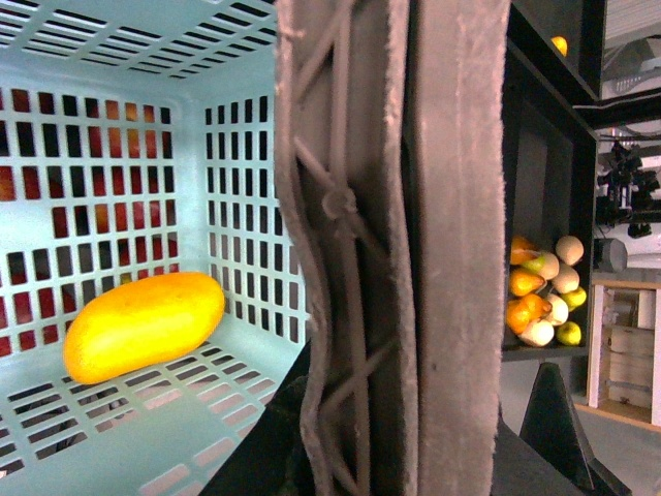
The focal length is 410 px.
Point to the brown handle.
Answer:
(453,207)

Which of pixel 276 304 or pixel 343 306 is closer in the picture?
pixel 343 306

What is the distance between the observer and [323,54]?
0.229ft

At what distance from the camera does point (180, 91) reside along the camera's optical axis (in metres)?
0.315

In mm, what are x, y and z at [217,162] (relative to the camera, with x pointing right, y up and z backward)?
(-90, 73, -330)

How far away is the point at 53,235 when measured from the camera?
276 mm

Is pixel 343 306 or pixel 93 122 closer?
pixel 343 306

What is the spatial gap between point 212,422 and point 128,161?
0.194 meters

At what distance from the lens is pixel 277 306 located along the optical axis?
31.5 centimetres

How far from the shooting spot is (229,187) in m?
0.326

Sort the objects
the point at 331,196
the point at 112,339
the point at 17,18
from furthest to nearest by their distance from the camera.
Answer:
the point at 112,339
the point at 17,18
the point at 331,196

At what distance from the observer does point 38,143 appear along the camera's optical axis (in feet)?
0.859

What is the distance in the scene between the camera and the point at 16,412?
0.836ft

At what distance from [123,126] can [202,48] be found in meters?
0.096

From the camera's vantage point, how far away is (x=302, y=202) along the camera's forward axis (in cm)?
7.4

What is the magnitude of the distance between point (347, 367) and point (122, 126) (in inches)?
11.51

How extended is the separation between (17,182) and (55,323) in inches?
3.90

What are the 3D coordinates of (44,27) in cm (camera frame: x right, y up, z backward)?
(-14.3, 11.3, -20.5)
